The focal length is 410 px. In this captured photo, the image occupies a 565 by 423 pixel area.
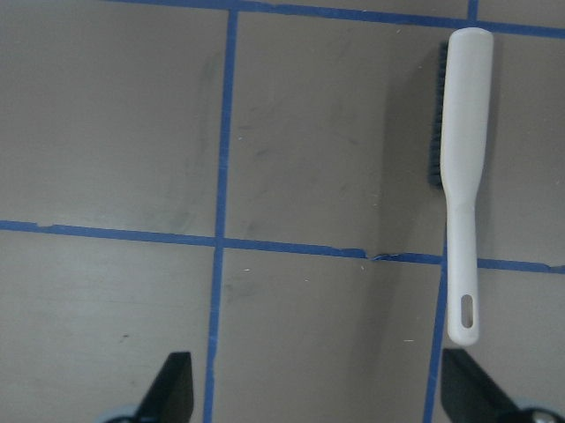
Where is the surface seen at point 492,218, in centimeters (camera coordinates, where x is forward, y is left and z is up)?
(42.3, -21.2, -1.1)

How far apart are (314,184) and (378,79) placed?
123 millimetres

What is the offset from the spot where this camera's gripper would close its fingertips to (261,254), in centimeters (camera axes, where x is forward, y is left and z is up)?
(26.8, 3.8, 1.2)

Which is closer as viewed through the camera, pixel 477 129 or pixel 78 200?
pixel 477 129

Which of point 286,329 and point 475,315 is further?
point 286,329

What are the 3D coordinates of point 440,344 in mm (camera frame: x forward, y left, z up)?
(435, -164, -145)

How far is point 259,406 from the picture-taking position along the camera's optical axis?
1.454 ft

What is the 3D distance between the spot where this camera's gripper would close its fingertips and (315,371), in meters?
0.303

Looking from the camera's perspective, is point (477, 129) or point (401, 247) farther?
point (401, 247)

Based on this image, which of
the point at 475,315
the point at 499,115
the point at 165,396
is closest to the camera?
the point at 165,396

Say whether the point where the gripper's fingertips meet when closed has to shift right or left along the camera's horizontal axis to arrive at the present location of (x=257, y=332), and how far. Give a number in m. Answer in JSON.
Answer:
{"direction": "left", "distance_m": 0.043}

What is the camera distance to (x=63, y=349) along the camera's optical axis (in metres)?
0.438

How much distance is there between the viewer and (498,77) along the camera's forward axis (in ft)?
1.339

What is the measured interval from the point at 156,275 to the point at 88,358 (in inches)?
4.71

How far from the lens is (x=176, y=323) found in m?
0.435

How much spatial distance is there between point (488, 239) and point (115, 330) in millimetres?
406

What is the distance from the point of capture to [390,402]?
1.450 feet

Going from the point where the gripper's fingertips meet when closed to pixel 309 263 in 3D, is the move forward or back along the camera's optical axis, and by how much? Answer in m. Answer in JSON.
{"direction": "forward", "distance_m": 0.268}

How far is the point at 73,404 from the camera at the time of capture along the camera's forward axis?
444 millimetres

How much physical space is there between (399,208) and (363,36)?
177 mm

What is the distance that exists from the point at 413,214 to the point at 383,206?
0.032 meters

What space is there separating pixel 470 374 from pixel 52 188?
16.82 inches

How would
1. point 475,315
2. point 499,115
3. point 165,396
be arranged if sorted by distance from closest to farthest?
point 165,396, point 475,315, point 499,115

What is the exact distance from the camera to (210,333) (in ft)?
1.429

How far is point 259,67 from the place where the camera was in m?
0.409

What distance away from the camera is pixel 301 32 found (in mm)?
405

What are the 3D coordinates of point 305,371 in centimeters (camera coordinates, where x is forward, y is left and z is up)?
(43.9, -2.0, -17.5)
